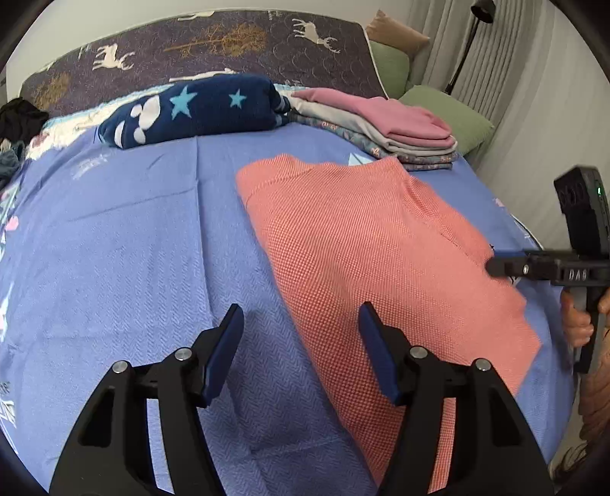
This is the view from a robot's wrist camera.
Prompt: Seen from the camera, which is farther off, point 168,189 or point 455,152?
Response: point 455,152

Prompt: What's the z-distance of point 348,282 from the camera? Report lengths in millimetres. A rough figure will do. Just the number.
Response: 131

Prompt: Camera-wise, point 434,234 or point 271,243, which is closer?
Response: point 271,243

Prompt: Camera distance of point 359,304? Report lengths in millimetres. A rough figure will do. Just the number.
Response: 123

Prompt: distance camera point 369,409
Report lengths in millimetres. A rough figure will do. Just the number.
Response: 88

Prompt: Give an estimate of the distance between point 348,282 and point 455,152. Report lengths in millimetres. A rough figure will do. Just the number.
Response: 401

